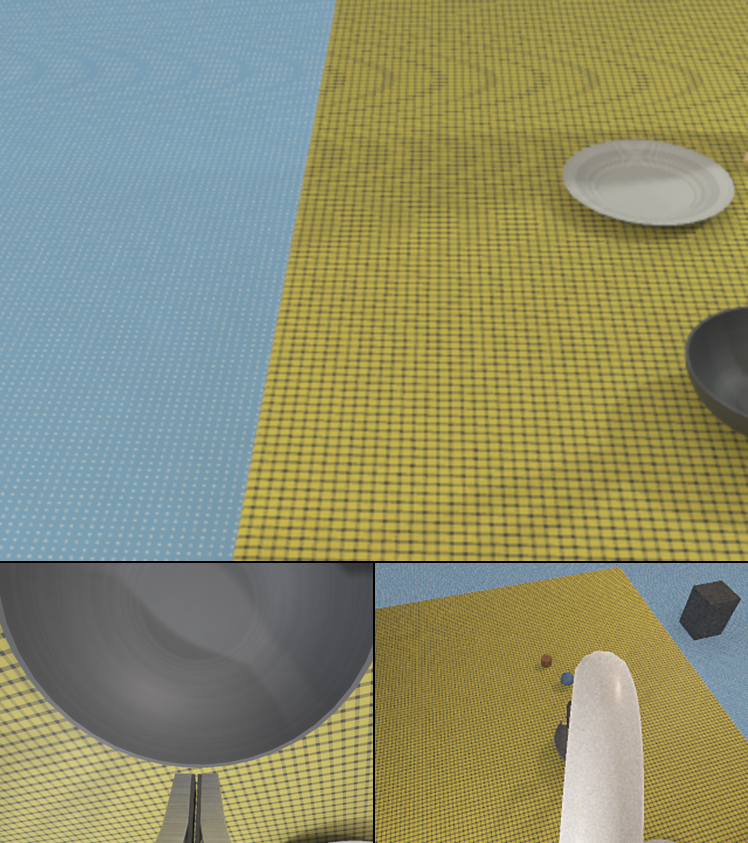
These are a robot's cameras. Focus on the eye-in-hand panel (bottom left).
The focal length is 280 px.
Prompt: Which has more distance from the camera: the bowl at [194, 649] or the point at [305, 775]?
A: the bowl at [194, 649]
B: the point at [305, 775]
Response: B

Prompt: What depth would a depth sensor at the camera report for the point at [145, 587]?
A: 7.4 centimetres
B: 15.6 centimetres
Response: B

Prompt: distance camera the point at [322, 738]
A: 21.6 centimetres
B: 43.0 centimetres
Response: A

